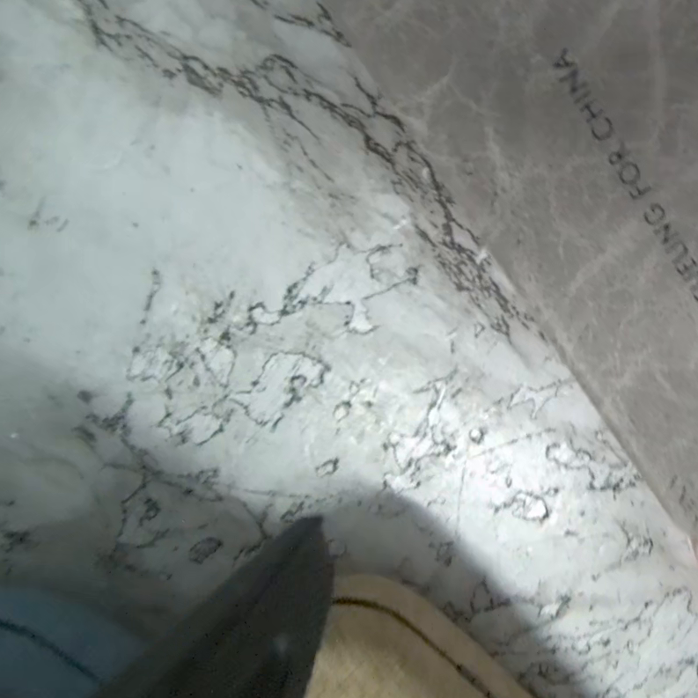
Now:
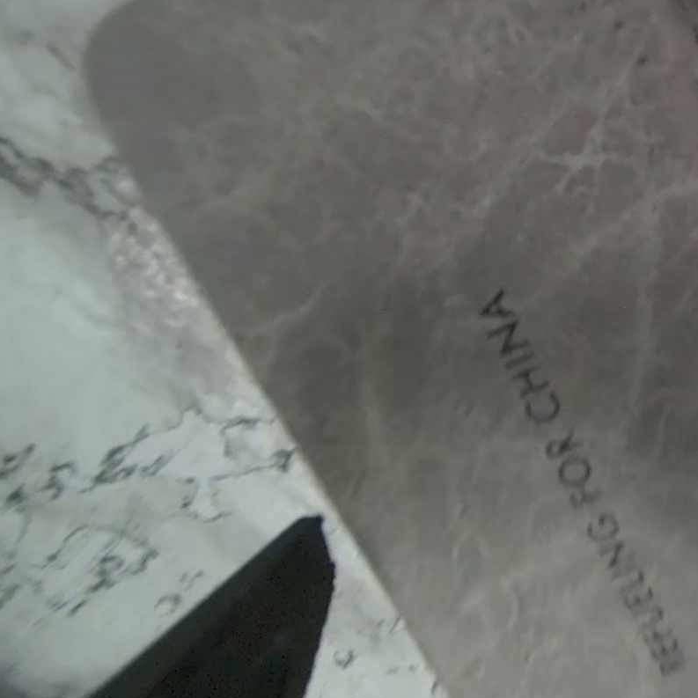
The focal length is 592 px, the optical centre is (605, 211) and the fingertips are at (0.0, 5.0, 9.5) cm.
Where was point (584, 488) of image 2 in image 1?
[637, 185]
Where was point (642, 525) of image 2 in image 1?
[679, 208]
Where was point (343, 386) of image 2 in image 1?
[474, 131]
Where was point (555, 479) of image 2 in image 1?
[617, 181]
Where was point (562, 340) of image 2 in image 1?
[607, 78]
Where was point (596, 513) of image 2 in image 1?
[648, 204]
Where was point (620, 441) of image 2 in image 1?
[655, 147]
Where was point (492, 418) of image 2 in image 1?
[571, 141]
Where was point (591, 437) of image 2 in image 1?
[636, 146]
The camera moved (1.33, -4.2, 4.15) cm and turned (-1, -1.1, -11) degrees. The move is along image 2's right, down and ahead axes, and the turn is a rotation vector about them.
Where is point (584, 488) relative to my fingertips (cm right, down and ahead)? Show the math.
Same point in image 1: (637, 185)
Lens distortion: small
Corrected for the turn = (637, 185) rotated by (1, 1.1, 11) degrees = (654, 182)
Parallax in y = 182 − 488 = -306 px
Pixels from centre = 182 − 211 = -29 px
Depth = (focal length × move down − pixels from centre × move ahead) / parallax = (592 × (-4.2) − (-29) × 4.15) / (-306) = (-2486.4 − (-120.35)) / (-306) = -2366.05 / (-306) = 7.7 cm
Right of the camera ≈ -0.3 cm
Down from the camera ≈ 3.4 cm
Offset = (right, down, depth) − fingertips = (-0.3, 3.4, 7.7) − (0.0, 5.0, 9.5) = (-0.3, -1.6, -1.8) cm
Would closing now pinch that exact spot? no
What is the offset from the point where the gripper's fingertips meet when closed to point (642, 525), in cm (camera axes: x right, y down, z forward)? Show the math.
Same point in image 1: (679, 208)
Lens distortion: small
Corrected for the turn = (679, 208) rotated by (1, 1.1, 11) degrees = (691, 213)
Parallax in y = 213 − 525 = -312 px
Pixels from centre = 213 − 211 = 2 px
Depth = (focal length × move down − pixels from centre × move ahead) / parallax = (592 × (-4.2) − 2 × 4.15) / (-312) = (-2486.4 − 8.3) / (-312) = -2494.7 / (-312) = 8.0 cm
Right of the camera ≈ 0.5 cm
Down from the camera ≈ 4.0 cm
Offset = (right, down, depth) − fingertips = (0.5, 4.0, 8.0) − (0.0, 5.0, 9.5) = (0.5, -1.0, -1.5) cm
Would closing now pinch that exact spot? maybe
